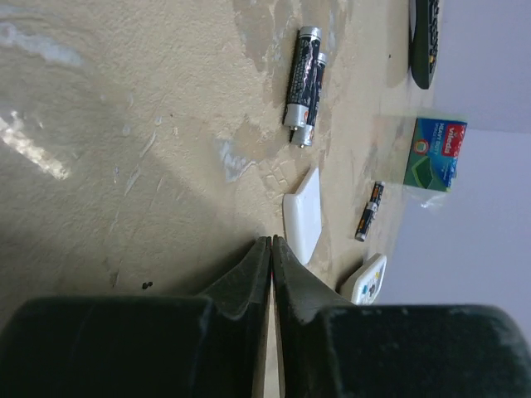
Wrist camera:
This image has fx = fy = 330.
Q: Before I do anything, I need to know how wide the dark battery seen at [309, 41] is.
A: 1.0 centimeters.
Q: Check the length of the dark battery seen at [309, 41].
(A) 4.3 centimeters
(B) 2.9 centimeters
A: (A)
